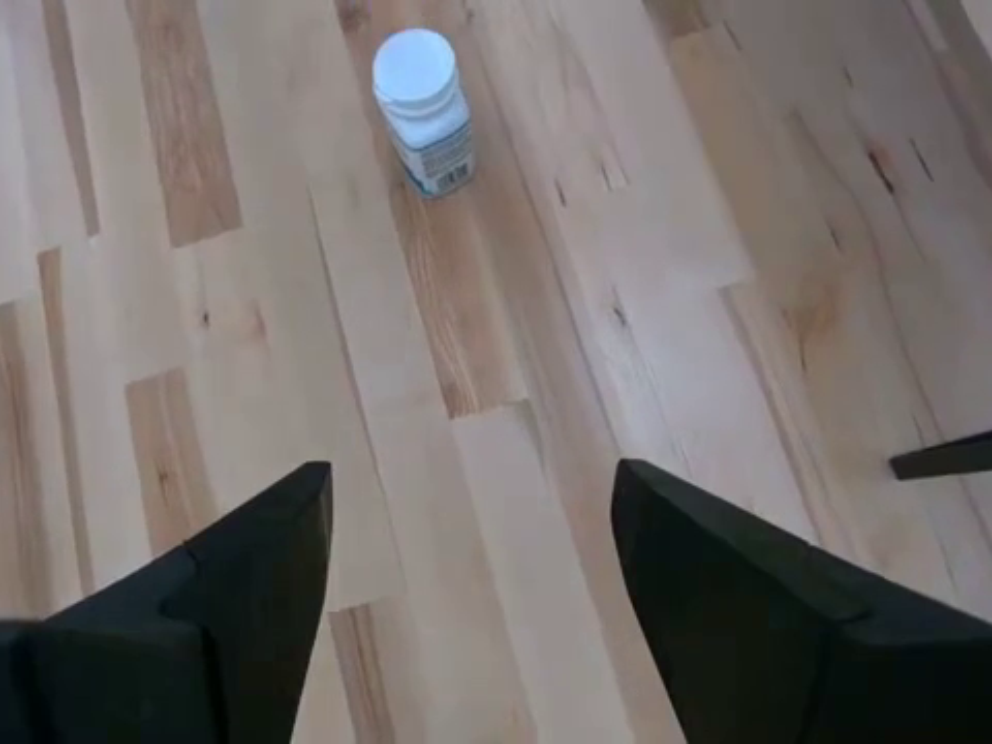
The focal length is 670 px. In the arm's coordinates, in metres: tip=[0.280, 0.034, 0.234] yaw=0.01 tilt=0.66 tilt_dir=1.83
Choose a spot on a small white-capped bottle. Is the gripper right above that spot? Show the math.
Small white-capped bottle: pixel (416, 75)
Going straight down, the gripper lands at: (521, 543)
Error right in the image ≈ -0.038 m
Error up in the image ≈ 0.211 m
Image right, in the arm's axes = (cos(yaw), sin(yaw)) = (cos(0.01), sin(0.01)) = (1.000, 0.010)
Image up, in the arm's axes = (-sin(yaw), cos(yaw)) = (-0.010, 1.000)
Move = error right · image right + error up · image up = -0.038 · (1.000, 0.010) + 0.211 · (-0.010, 1.000) = (-0.040, 0.211) m
Goal = tip + move = (0.280, 0.034) + (-0.040, 0.211) = (0.240, 0.245) m
Length of the move = √((-0.040)² + 0.211²) = 0.215 m
Lined up (within 0.02 m)? 0.215 ≥ 0.02, so no
